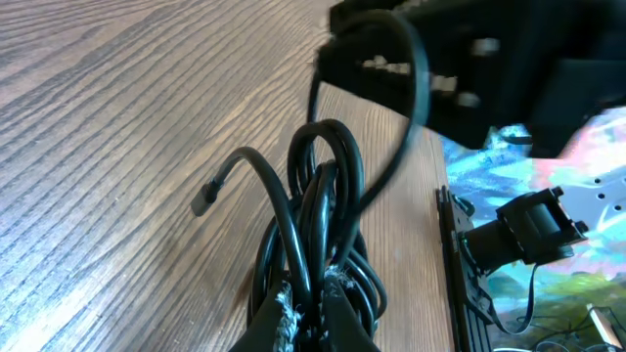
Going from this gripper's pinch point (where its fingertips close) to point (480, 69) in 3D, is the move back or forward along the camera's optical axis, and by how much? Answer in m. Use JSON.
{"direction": "forward", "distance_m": 0.022}

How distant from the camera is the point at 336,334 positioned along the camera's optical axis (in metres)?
0.060

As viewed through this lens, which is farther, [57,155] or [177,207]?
[177,207]

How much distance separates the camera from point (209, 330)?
7.64 inches

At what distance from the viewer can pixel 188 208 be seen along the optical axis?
0.226m

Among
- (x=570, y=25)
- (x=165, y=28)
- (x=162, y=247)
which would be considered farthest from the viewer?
(x=165, y=28)

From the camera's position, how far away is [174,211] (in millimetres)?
217

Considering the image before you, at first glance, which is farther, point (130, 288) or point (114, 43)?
point (114, 43)

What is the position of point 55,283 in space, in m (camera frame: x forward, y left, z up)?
(0.155, 0.127, -0.052)

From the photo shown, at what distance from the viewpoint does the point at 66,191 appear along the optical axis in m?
0.178

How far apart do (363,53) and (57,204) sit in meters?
0.178

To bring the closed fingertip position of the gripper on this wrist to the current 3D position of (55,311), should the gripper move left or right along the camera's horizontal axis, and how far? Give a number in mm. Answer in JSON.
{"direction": "left", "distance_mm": 122}

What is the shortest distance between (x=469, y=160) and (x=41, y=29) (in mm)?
1055

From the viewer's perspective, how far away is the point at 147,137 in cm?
23.2

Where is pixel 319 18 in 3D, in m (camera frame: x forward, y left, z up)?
(0.646, -0.011, 0.323)

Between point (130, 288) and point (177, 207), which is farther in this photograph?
point (177, 207)

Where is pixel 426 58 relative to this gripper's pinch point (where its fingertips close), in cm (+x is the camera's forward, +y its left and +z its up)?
(2.7, -4.5, 8.0)

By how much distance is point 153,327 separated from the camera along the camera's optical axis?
6.85 inches

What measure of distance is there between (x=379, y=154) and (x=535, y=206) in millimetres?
220

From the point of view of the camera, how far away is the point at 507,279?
4.275 ft

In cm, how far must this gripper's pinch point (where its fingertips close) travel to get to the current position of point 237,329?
13.8

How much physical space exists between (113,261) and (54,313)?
0.113 feet

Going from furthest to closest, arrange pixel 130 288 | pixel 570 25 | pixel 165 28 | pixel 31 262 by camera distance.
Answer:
1. pixel 165 28
2. pixel 130 288
3. pixel 31 262
4. pixel 570 25

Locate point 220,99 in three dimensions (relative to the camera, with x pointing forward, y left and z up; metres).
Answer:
(0.310, 0.091, 0.076)

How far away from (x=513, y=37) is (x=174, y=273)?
208 mm

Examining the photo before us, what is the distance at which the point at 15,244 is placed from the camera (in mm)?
152

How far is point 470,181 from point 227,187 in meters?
0.995
